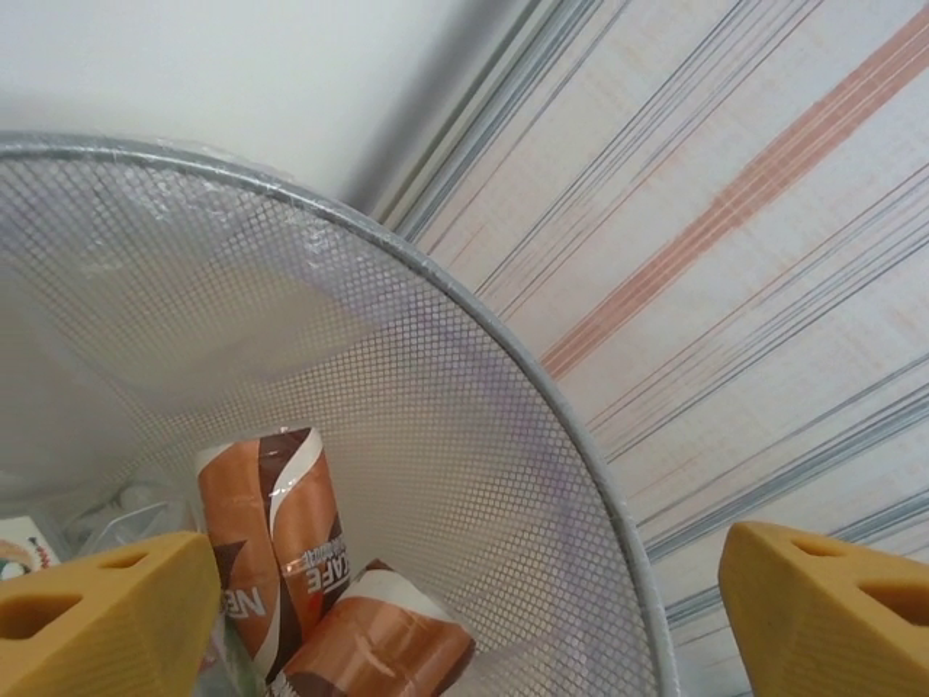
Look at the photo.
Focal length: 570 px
Q1. How far is the bin at x=195, y=304 from the end effector fingertips?
A1. Approx. 6.9 inches.

